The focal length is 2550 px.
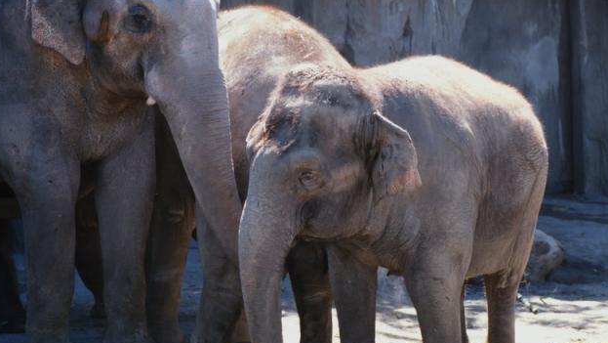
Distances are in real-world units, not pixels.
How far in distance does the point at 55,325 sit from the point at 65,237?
408 millimetres

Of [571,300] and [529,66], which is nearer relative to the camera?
[571,300]

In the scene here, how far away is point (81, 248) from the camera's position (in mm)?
13547

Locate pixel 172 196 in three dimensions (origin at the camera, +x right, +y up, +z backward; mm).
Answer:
(-634, -122, -12266)

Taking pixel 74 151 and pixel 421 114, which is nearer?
pixel 421 114

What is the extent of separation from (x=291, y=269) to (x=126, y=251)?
108 centimetres

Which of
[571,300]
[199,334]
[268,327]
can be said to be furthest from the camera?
[571,300]

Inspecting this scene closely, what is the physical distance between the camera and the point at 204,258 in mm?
10736

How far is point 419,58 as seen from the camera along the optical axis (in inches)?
451

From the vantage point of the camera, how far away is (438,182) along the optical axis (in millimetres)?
9468

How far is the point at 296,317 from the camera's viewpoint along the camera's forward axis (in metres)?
14.0

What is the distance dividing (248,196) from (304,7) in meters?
11.2

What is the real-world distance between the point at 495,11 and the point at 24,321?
11.8 metres

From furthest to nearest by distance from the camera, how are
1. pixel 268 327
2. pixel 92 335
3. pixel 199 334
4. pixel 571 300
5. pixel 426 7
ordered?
1. pixel 426 7
2. pixel 571 300
3. pixel 92 335
4. pixel 199 334
5. pixel 268 327

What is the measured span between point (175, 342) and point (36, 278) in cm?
124

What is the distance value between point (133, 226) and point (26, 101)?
75cm

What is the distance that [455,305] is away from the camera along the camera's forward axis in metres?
9.47

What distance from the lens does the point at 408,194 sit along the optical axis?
935 centimetres

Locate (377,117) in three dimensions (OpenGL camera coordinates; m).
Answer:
(0.25, 0.19, -8.88)

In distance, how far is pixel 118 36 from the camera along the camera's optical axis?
35.5 ft

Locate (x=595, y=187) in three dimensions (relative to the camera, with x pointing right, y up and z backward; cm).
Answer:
(270, -14, -2364)

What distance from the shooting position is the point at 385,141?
8.86 m

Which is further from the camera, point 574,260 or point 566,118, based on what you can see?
point 566,118
